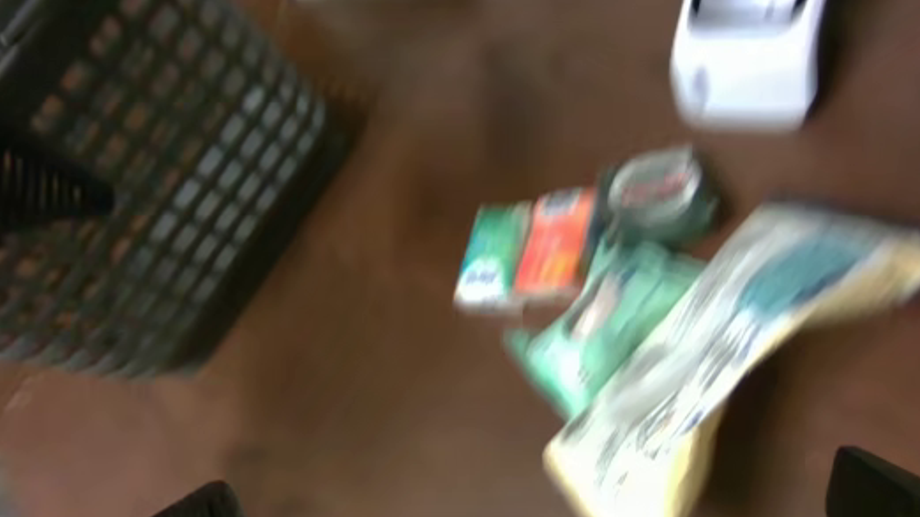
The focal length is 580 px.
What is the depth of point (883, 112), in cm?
35.2
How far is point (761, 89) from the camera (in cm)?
36.1
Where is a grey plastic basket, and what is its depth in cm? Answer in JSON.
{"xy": [140, 74], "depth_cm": 45.2}
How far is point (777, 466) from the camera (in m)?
0.303
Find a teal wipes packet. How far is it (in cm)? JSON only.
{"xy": [641, 277], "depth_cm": 35.2}
